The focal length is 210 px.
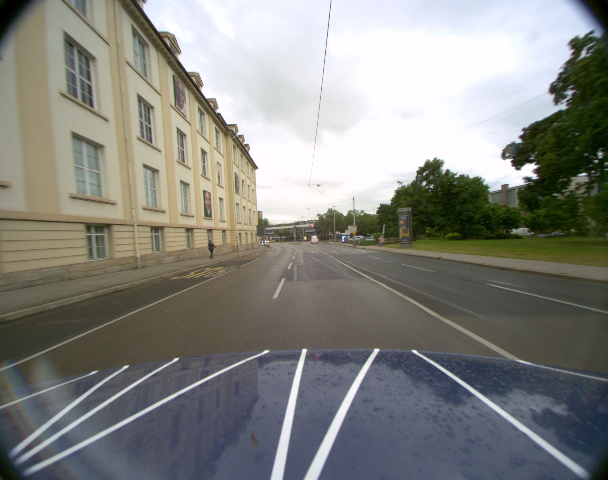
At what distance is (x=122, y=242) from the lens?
12.7 metres

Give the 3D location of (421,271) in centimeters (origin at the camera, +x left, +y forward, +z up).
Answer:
(-544, 1000, -136)

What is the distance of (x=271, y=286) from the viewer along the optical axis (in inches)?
302

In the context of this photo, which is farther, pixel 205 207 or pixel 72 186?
pixel 205 207

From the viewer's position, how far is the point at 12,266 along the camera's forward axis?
7874 millimetres

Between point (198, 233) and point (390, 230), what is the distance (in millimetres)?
62017

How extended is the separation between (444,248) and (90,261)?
2551 centimetres

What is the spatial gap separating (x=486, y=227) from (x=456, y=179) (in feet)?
41.0

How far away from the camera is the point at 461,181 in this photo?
32199 millimetres

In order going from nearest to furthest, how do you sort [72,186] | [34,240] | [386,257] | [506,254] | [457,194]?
[34,240]
[72,186]
[506,254]
[386,257]
[457,194]

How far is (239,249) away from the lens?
33.4 m

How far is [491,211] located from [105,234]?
4703 cm

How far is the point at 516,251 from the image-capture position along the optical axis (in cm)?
1342

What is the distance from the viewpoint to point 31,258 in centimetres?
841

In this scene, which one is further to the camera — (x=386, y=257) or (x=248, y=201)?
(x=248, y=201)

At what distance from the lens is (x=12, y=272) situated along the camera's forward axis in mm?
7843

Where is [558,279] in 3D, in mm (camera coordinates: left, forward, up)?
(-8993, 7590, -1304)

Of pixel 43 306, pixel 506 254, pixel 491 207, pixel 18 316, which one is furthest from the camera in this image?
pixel 491 207

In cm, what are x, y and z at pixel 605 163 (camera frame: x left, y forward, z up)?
(-2133, 1516, 556)

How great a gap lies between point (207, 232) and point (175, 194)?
640 centimetres

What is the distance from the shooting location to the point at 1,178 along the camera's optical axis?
775cm

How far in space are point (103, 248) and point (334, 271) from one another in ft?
41.8

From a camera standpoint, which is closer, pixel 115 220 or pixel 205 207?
pixel 115 220
